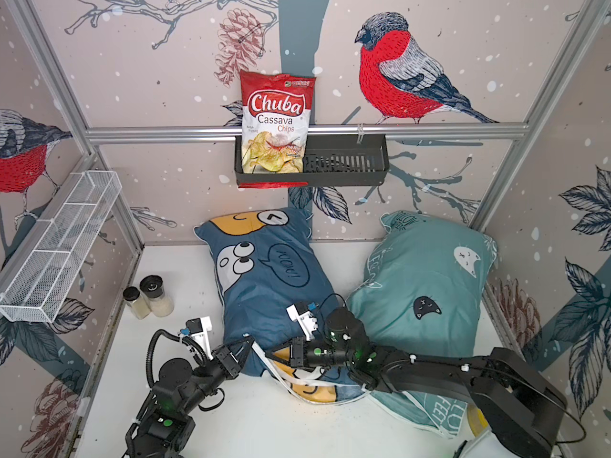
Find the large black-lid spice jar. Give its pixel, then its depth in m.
(151, 285), 0.971 m
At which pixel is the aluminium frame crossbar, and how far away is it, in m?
(428, 134), 0.943 m
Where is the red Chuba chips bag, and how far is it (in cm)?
(276, 109), 84.3 cm
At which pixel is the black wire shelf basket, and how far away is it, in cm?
(332, 163), 108.3 cm
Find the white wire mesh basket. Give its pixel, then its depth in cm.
(62, 240), 81.2 cm
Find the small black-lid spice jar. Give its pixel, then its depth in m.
(131, 294), 0.984 m
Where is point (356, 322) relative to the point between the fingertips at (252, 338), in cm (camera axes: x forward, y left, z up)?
-12.0, -20.6, 5.3
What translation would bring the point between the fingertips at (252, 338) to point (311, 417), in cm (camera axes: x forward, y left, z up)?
7.9, -13.7, -20.9
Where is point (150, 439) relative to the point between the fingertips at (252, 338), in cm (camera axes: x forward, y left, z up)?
-18.5, 15.5, -13.4
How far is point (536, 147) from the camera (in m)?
0.955
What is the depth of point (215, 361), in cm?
70.0
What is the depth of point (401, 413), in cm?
84.9
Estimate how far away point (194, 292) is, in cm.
110.6
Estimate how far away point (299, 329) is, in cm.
74.6
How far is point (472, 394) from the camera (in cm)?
46.5
